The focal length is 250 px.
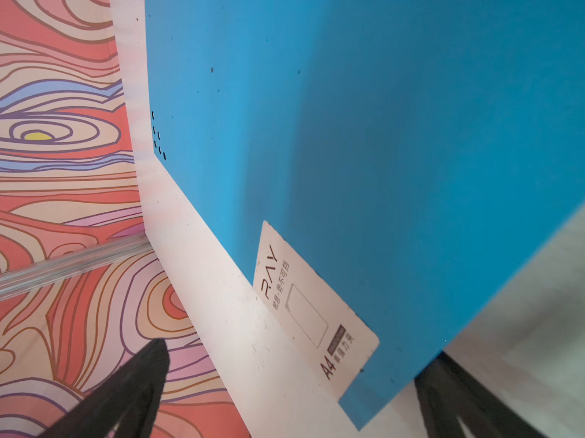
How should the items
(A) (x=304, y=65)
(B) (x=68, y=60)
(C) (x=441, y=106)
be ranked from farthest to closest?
(B) (x=68, y=60) > (A) (x=304, y=65) > (C) (x=441, y=106)

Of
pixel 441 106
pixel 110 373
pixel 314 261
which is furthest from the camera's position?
pixel 110 373

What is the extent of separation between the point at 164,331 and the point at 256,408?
0.29m

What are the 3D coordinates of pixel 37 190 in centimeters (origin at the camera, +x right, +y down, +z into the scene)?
(-46.8, -4.9, 43.1)

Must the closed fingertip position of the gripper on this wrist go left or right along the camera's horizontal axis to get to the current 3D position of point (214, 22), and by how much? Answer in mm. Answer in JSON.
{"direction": "left", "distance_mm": 41}

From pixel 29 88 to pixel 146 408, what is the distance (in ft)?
1.65

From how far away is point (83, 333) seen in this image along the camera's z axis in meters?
0.46

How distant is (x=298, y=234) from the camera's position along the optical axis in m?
0.12

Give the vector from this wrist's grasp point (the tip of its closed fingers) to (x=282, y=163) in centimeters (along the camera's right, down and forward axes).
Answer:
(-0.1, -7.4, 2.3)

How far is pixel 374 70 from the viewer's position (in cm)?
7.6

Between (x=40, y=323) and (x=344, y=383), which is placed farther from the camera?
(x=40, y=323)

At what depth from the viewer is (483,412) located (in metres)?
0.06

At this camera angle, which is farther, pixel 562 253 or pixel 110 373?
pixel 110 373

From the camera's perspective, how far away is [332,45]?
8.5cm

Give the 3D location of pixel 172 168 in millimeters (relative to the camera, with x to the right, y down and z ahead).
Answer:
(-121, -48, 243)

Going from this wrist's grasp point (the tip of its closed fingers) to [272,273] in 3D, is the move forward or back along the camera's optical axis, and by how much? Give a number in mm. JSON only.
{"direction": "forward", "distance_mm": 55}

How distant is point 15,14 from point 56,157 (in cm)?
19.6

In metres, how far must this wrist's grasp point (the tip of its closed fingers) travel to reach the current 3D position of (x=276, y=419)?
0.23

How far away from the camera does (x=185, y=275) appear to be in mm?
400

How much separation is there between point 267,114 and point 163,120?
0.17 m

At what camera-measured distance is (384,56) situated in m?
0.07

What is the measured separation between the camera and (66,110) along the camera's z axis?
393 mm

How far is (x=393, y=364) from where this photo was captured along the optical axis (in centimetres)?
9.8

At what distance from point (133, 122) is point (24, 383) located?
0.44 meters

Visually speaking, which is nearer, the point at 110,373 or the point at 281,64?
the point at 281,64

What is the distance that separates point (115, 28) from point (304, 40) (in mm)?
403

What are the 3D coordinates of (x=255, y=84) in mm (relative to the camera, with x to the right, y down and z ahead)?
(-18, -62, 120)
